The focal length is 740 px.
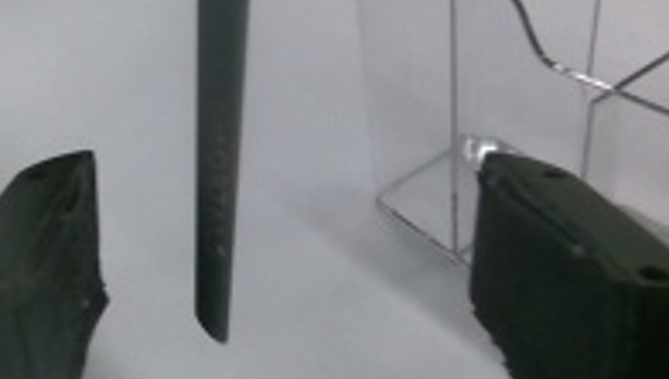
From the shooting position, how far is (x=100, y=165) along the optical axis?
310mm

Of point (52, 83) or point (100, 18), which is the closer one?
point (52, 83)

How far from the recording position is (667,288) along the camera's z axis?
0.07 m

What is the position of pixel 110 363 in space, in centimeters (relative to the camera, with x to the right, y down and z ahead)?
(-7.0, 5.5, 22.7)

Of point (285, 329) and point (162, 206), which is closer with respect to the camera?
point (285, 329)

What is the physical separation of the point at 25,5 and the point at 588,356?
46.3cm

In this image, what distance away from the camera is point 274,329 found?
9.17 inches

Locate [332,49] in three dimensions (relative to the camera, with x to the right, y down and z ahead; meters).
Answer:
(-0.002, -0.069, 0.368)

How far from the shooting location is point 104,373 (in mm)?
224

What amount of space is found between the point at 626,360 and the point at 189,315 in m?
0.18

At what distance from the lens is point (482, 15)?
18.4 centimetres

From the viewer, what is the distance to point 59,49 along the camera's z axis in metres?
0.40

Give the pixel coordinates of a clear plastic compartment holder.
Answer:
(612, 42)

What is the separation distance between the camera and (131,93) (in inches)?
14.00

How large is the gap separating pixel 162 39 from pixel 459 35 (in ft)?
0.80

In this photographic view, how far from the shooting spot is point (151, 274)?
0.839ft

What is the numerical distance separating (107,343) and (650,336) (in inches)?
7.53

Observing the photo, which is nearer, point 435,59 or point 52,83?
point 435,59
